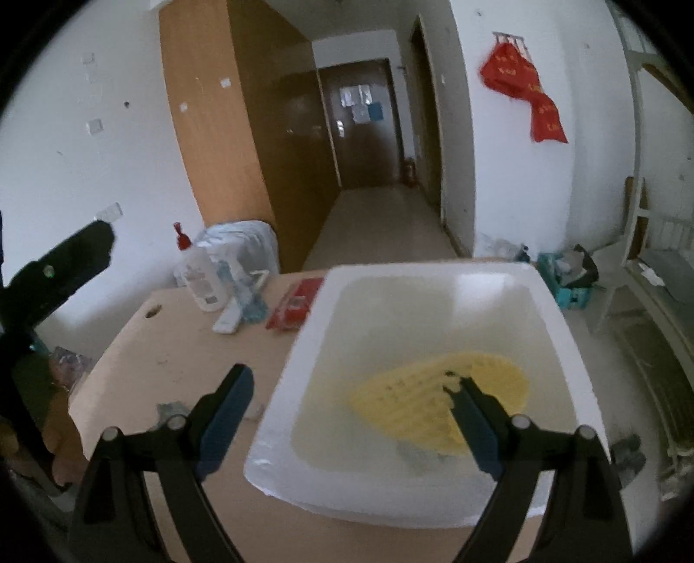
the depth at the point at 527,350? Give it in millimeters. About 150 mm.
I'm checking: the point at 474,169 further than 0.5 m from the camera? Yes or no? Yes.
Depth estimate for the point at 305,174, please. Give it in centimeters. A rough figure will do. About 229 cm.
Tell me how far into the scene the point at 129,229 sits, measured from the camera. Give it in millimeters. About 1062 mm.
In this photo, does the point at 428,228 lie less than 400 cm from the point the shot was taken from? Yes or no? Yes.
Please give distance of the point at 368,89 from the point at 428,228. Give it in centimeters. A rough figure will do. About 236 cm.
